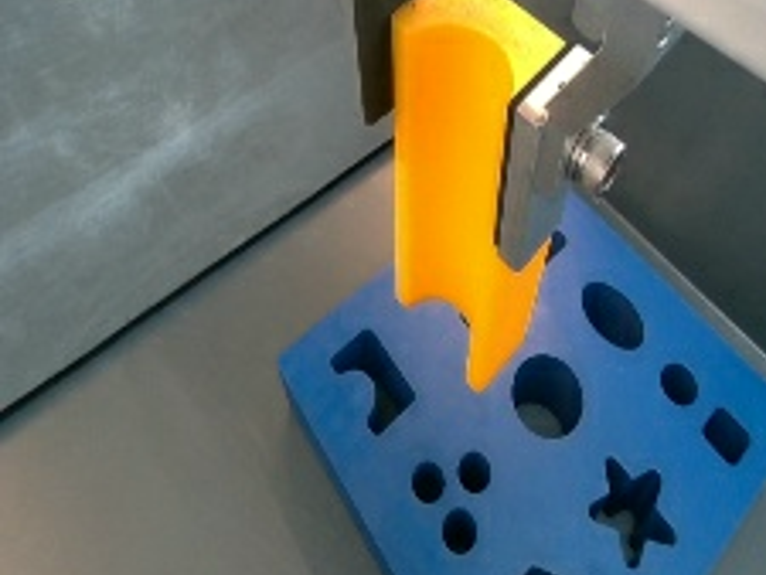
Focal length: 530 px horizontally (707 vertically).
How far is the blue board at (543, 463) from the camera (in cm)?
31.0
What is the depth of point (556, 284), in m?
0.362
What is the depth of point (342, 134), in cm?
46.9
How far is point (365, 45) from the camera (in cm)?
14.4
